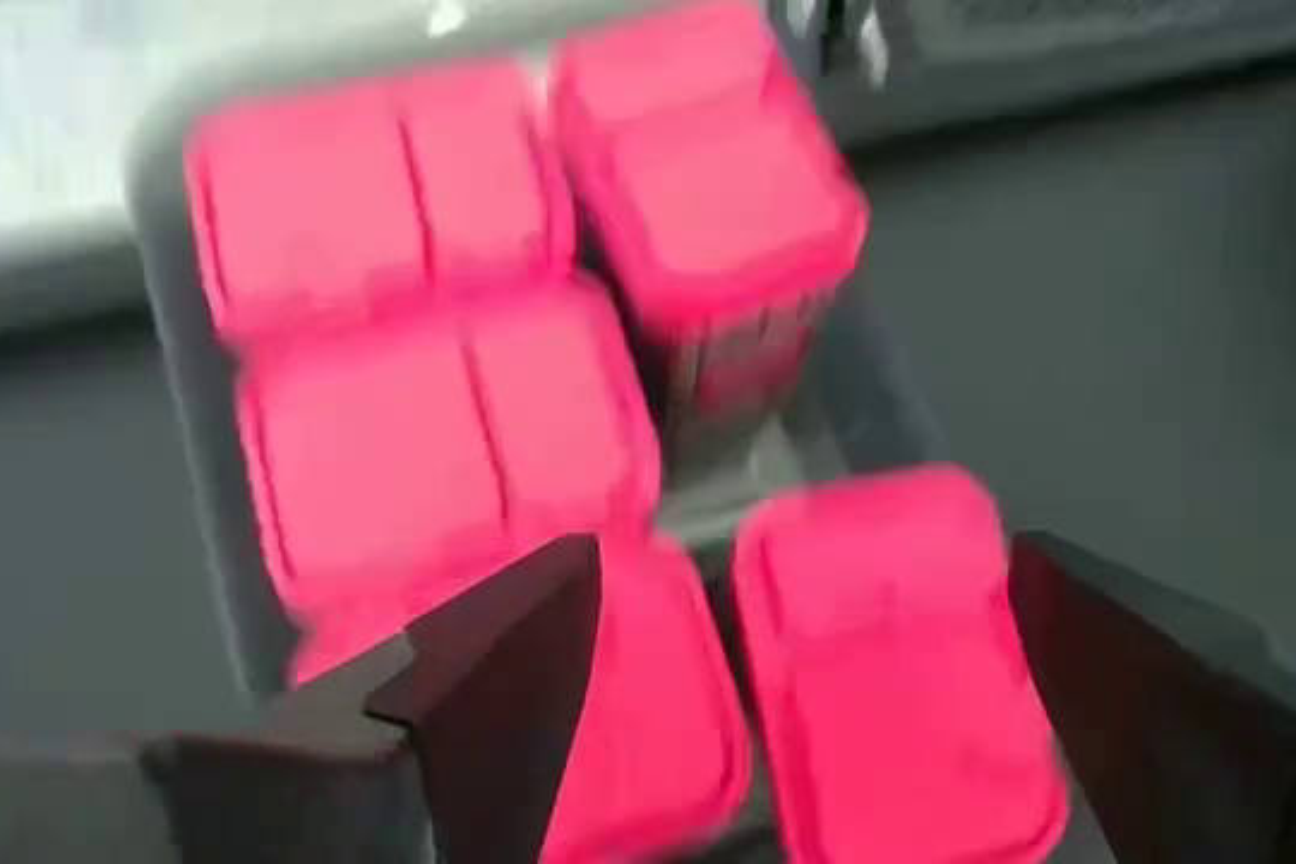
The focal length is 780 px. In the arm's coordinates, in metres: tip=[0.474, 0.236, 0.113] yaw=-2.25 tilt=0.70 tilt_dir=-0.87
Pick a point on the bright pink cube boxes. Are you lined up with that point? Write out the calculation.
Bright pink cube boxes: at (433, 457)
Where the gripper would land if it went straight down: (769, 595)
Offset right in the image: about -0.056 m
Offset up in the image: about 0.022 m
Image right, in the arm's axes = (cos(yaw), sin(yaw)) = (cos(-2.25), sin(-2.25)) = (-0.628, -0.778)
Image up, in the arm's axes = (-sin(yaw), cos(yaw)) = (0.778, -0.628)
Move = offset right * image right + offset up * image up = -0.056 * (-0.628, -0.778) + 0.022 * (0.778, -0.628) = (0.052, 0.030) m
Goal = tip + move = (0.474, 0.236) + (0.052, 0.030) = (0.526, 0.266) m
Length of the move = sqrt(0.052^2 + 0.030^2) = 0.060 m
Lined up (within 0.02 m)? 0.060 >= 0.02, so no
